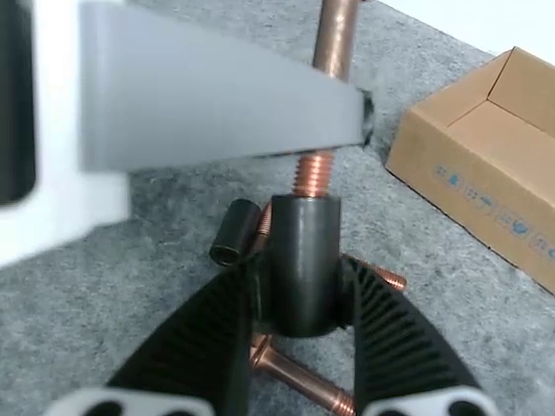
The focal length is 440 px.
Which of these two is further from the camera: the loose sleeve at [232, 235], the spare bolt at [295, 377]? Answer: The loose sleeve
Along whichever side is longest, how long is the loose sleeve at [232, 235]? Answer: 0.038 meters
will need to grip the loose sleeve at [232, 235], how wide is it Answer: 0.019 meters
